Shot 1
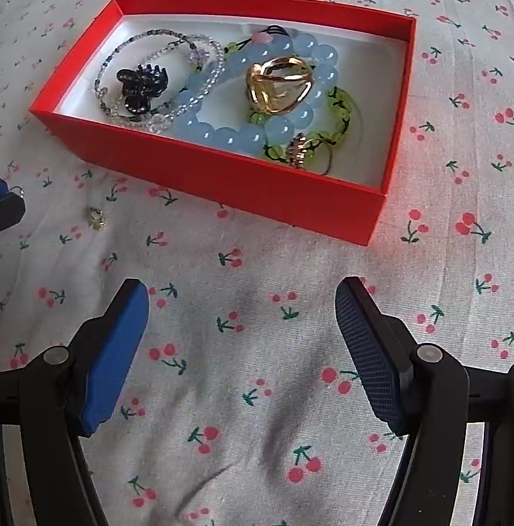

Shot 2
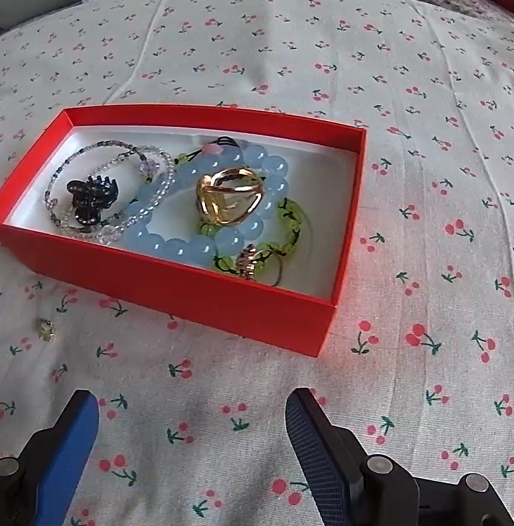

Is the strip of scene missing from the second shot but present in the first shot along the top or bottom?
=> bottom
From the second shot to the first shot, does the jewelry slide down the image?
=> no
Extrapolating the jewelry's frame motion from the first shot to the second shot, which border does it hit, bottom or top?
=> bottom
